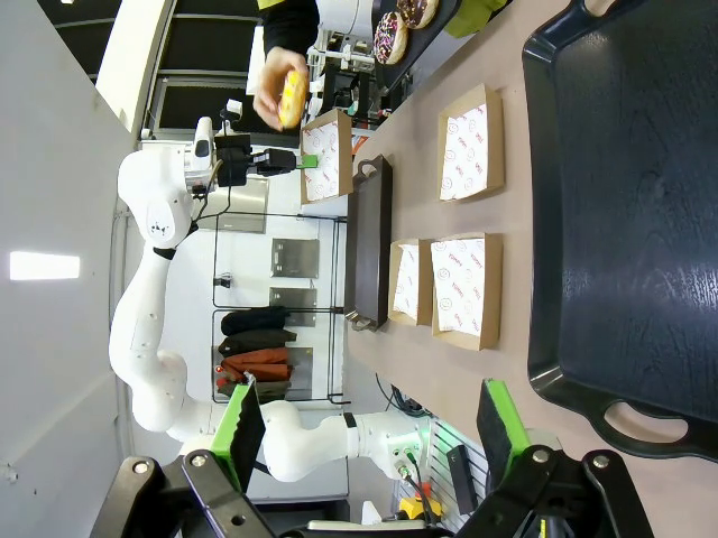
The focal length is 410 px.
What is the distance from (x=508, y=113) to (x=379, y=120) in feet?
9.405

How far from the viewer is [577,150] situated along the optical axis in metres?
0.350

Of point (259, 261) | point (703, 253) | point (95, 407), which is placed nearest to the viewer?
point (703, 253)

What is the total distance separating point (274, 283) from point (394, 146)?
11.387 ft

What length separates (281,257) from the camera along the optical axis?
419.6 cm

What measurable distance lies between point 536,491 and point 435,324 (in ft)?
1.725

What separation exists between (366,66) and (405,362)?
2.956 meters

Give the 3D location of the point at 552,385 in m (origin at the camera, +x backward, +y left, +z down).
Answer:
(-0.359, -0.188, 0.105)

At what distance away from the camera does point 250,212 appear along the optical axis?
4112mm

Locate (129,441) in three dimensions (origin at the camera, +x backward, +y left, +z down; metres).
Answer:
(-3.502, 2.385, 1.685)

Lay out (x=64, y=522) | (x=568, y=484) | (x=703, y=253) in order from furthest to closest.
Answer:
(x=64, y=522)
(x=703, y=253)
(x=568, y=484)

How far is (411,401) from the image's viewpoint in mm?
981

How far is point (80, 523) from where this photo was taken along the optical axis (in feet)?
7.001

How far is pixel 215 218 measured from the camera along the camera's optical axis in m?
4.008

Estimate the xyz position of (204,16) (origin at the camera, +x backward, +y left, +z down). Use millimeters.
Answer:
(-4009, 1909, -3212)

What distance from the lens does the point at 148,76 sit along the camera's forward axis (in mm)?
3683

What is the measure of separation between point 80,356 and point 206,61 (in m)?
3.476

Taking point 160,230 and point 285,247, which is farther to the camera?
point 285,247

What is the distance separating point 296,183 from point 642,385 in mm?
4217

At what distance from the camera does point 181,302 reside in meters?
3.884

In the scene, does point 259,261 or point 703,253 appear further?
point 259,261

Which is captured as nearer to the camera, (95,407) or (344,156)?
(344,156)

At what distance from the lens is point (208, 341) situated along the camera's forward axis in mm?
3951
